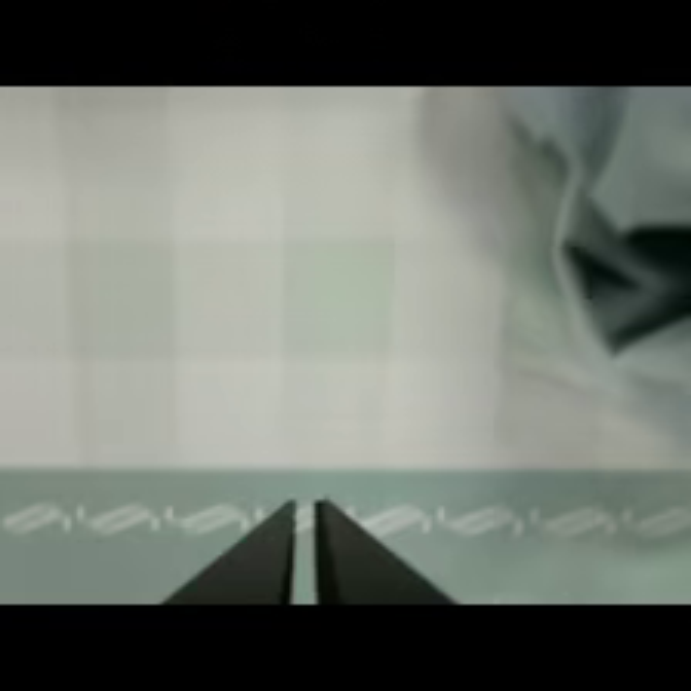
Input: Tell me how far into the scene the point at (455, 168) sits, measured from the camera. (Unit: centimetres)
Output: 25.9 centimetres from the camera.
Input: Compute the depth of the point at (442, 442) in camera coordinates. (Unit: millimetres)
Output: Estimated at 283 millimetres.
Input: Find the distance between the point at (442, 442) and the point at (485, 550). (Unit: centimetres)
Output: Around 4.9 centimetres.
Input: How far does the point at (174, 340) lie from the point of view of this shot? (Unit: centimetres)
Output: About 27.7 centimetres.
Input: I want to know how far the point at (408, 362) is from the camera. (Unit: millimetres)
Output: About 277 millimetres.
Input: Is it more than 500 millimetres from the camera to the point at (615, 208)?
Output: no
